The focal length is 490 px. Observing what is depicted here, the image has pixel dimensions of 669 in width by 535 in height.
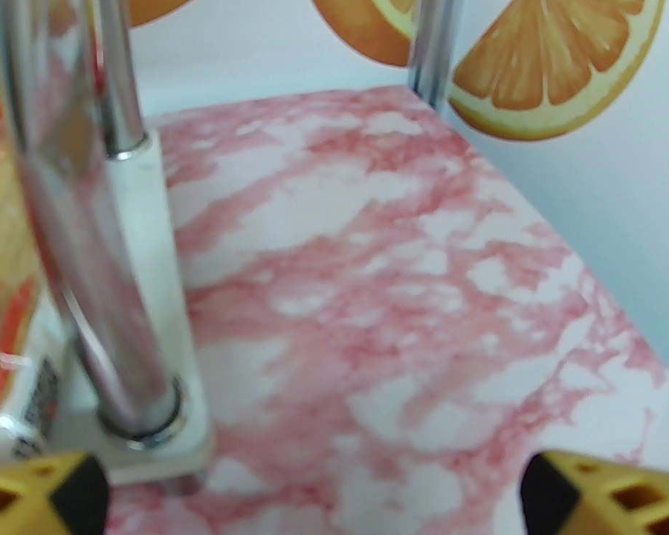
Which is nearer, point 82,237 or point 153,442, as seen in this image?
point 82,237

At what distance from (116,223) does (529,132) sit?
15.10 inches

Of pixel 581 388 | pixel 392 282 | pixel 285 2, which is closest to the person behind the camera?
pixel 581 388

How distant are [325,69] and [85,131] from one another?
0.416 m

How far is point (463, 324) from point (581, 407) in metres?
0.082

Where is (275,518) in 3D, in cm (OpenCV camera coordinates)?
(-2.3, 10.2, 17.6)

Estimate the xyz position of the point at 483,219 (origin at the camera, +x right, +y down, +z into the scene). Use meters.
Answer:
(0.103, -0.033, 0.322)

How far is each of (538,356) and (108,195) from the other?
0.757 feet

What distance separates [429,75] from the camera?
47.0cm

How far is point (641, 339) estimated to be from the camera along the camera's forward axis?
0.256m

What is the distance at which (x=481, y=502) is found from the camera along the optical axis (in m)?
0.186

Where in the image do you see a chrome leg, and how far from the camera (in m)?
(68, 233), 0.074 m

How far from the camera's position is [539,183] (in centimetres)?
39.1

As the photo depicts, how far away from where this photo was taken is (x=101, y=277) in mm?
85

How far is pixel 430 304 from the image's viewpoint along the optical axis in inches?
10.42

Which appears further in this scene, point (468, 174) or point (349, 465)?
point (468, 174)

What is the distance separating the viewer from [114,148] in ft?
0.734

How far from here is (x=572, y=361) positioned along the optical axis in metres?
0.242
